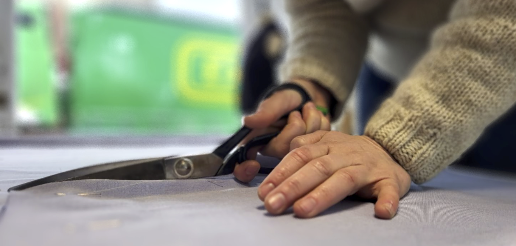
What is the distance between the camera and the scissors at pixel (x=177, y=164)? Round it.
46 cm
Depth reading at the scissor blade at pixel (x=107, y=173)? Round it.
44 cm
